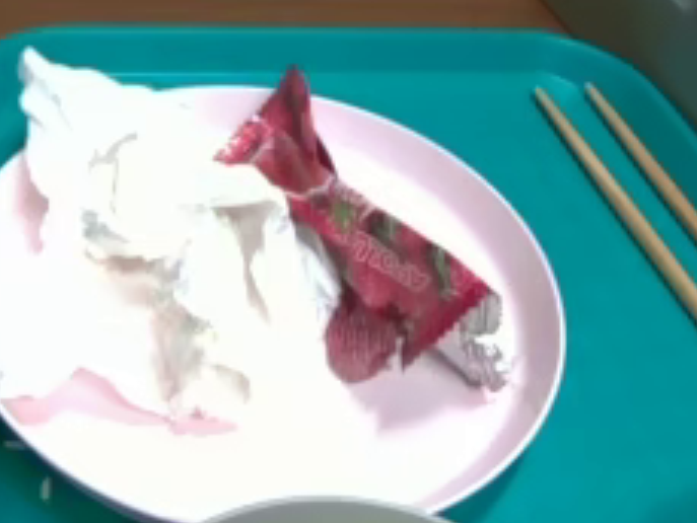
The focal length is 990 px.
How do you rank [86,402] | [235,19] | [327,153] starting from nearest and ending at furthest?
[86,402], [327,153], [235,19]

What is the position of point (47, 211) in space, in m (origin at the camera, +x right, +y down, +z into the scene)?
(-0.095, -0.016, 0.311)

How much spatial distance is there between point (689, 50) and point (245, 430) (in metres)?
0.273

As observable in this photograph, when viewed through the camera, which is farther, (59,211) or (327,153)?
(327,153)

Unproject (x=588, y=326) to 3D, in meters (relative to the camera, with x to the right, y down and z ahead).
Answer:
(0.083, 0.022, 0.347)

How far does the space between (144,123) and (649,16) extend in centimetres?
25.2

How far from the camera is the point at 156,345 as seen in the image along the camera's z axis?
0.956ft

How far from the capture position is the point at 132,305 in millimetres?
291

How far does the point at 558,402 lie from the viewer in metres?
0.319

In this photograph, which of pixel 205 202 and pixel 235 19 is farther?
pixel 235 19

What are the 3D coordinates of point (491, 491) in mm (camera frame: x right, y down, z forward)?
(41, 65, 291)

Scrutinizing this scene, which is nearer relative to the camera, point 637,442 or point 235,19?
point 637,442

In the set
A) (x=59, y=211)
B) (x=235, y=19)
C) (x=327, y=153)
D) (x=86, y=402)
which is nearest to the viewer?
(x=86, y=402)

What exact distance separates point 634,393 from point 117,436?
6.51 inches

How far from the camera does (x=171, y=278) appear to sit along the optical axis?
11.35 inches

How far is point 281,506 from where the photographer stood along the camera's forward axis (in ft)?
0.705

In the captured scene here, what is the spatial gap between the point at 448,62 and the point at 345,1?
0.074m

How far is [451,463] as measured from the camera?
28.5 centimetres

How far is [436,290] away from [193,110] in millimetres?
124

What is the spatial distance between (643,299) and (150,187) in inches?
7.14

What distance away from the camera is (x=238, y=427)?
0.282 meters

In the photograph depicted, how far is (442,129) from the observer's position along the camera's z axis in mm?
415

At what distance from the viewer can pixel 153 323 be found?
29.2 centimetres
